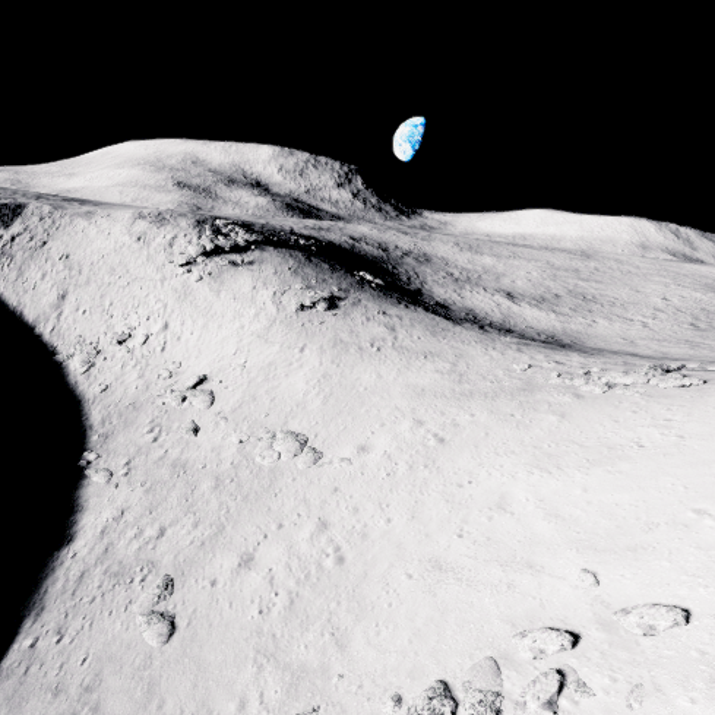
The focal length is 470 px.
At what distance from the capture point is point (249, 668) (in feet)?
43.1

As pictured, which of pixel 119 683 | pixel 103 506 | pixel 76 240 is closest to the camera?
pixel 119 683

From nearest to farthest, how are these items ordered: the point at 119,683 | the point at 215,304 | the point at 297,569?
the point at 119,683
the point at 297,569
the point at 215,304

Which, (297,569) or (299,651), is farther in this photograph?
(297,569)

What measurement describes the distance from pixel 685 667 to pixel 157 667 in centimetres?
1332

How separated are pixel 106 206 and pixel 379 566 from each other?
201 ft

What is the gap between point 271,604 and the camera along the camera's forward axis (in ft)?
51.0

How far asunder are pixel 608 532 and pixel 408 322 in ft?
89.0

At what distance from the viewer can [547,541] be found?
14.6m

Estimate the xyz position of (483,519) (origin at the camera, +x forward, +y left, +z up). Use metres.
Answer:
(16.54, -4.24, -5.55)

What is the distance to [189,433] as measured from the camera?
28.0m

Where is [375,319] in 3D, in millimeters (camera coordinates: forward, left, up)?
(40270, -1368, 3269)

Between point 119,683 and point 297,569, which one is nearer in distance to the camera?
point 119,683

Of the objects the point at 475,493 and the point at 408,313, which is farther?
the point at 408,313

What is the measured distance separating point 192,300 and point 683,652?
38473 mm

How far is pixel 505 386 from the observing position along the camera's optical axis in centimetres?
2666

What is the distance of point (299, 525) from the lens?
63.8 feet

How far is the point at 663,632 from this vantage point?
10571 millimetres

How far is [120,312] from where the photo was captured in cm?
3854

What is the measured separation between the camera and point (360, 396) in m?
29.0

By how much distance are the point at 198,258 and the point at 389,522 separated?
3441cm

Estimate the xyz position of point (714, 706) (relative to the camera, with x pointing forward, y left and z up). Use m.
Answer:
(8.78, -6.15, -6.07)

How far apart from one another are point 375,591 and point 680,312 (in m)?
56.7
